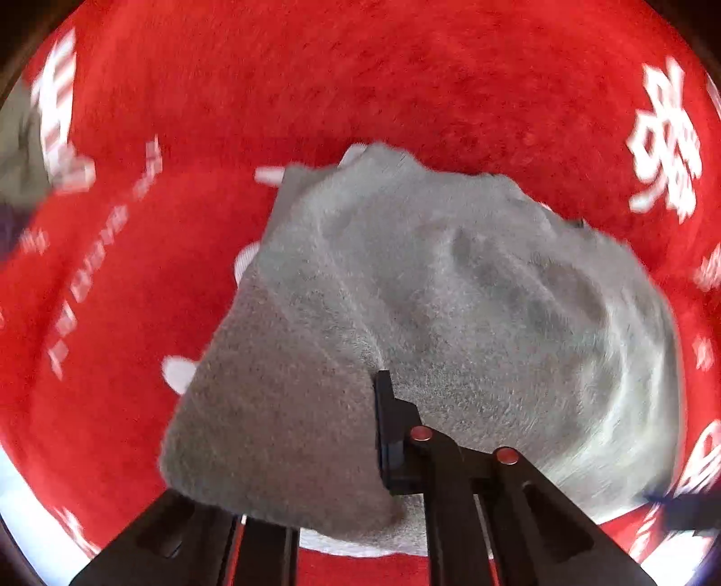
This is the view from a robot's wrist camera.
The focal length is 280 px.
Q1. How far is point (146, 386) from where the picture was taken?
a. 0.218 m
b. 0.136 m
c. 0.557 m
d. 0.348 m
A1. b. 0.136 m

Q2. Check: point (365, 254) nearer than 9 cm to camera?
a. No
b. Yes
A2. a. No

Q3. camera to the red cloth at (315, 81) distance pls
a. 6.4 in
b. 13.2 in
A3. a. 6.4 in

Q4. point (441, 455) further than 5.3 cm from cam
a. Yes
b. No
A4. a. Yes

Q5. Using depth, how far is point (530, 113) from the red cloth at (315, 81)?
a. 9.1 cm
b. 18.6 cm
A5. b. 18.6 cm

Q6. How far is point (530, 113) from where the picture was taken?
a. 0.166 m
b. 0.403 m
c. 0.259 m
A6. a. 0.166 m

